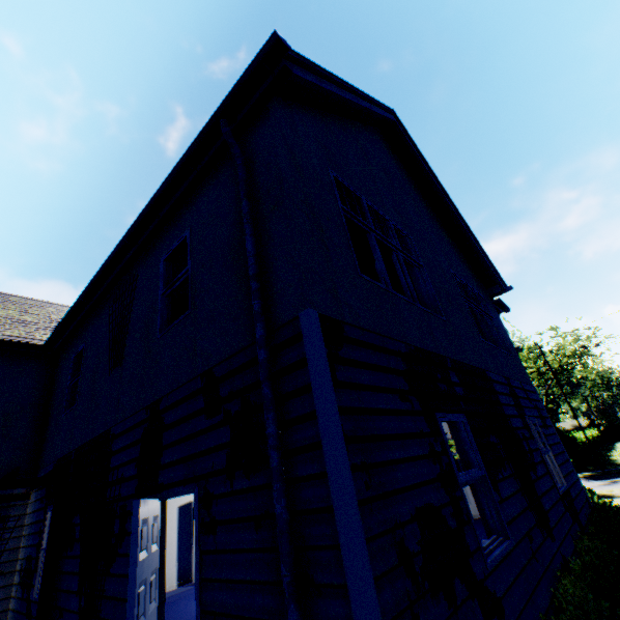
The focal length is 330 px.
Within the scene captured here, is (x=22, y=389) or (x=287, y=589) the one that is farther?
(x=22, y=389)

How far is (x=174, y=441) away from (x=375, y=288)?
3289 mm

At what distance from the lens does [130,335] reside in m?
6.17

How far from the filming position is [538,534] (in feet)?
16.4

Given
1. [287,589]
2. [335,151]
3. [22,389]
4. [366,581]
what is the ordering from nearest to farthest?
1. [366,581]
2. [287,589]
3. [335,151]
4. [22,389]

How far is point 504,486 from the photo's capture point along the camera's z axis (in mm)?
4824

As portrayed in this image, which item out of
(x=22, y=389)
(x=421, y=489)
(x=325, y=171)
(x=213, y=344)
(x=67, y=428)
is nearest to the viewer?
(x=421, y=489)

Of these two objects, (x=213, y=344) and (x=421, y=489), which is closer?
(x=421, y=489)

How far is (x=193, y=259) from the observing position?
16.6ft

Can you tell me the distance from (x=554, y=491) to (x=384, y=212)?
652 cm

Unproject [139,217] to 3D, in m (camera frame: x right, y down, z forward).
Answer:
(-3.12, -1.70, 6.01)

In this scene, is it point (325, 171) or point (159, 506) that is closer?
point (159, 506)

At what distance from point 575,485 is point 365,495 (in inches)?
358

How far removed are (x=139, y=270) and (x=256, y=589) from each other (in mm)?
5846

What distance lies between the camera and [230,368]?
374 cm

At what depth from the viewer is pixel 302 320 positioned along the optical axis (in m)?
3.12

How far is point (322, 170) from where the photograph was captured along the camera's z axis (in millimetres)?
5031

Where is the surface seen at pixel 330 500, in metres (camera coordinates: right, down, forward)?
(0.15, 1.42, 2.49)

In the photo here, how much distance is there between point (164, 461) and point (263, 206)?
3489 millimetres

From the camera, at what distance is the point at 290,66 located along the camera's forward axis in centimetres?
432

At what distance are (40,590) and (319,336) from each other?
7191mm

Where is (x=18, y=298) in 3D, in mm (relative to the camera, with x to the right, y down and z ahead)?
(-12497, -531, 14017)

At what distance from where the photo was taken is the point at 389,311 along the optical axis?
453 cm
